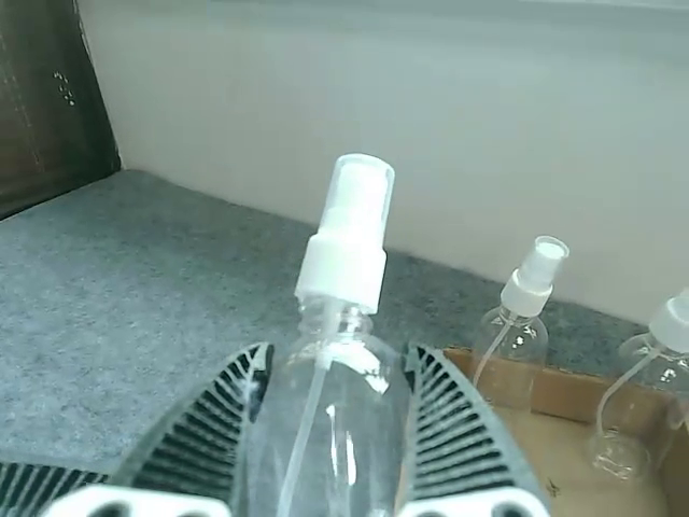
Give the depth of the spot at pixel (83, 431) relative to the camera. In cm, please.
33.4
Give the depth of the spot at pixel (38, 78) relative to the camera. In cm, please.
59.8
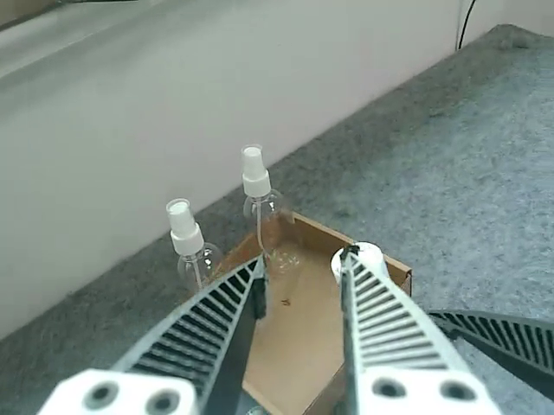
Give the depth of the boxed bottle at (267, 226) relative to the camera. In cm, please.
37.1
Give the depth of the spot at pixel (360, 380) relative to the camera. In cm, please.
8.2
